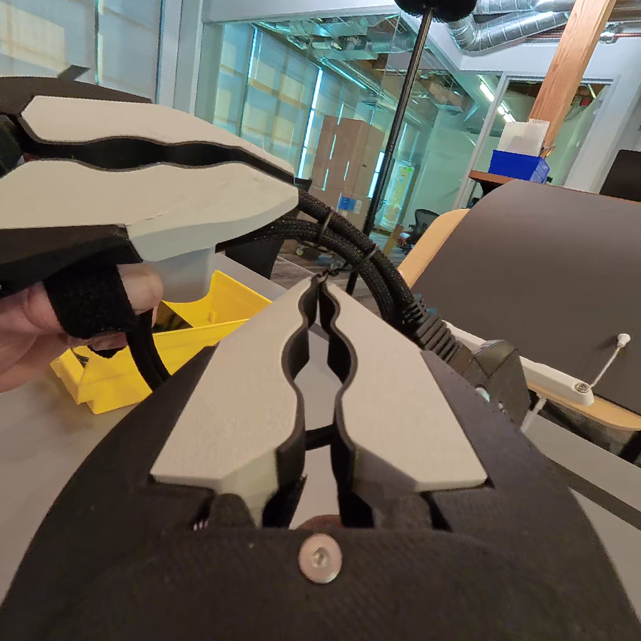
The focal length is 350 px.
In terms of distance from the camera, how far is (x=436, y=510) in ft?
0.198

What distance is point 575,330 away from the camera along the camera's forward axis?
41.4 centimetres

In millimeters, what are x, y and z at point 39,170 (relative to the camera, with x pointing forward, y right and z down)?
(104, -83, -45)

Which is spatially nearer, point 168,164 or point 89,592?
point 89,592

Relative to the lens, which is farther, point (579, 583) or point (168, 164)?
point (168, 164)

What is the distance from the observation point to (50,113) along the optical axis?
118 millimetres

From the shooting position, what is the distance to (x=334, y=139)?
394.7 cm

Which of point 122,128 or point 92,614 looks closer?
point 92,614

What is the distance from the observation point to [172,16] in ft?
14.111

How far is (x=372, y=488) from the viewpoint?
0.071 meters

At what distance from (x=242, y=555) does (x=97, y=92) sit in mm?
156

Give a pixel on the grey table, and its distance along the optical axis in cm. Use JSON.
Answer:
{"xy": [12, 442], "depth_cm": 35.1}

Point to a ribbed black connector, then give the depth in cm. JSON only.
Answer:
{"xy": [437, 329], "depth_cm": 15.4}

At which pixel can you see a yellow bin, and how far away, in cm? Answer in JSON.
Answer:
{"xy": [189, 333], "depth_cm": 44.0}

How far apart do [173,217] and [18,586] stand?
0.281 feet

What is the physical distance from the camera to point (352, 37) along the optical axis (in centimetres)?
457.5

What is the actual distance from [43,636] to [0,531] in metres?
0.343

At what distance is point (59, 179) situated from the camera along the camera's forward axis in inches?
4.05

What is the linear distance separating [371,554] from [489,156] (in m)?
4.794

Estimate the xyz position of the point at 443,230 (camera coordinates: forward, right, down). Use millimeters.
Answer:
(554, 194, -145)
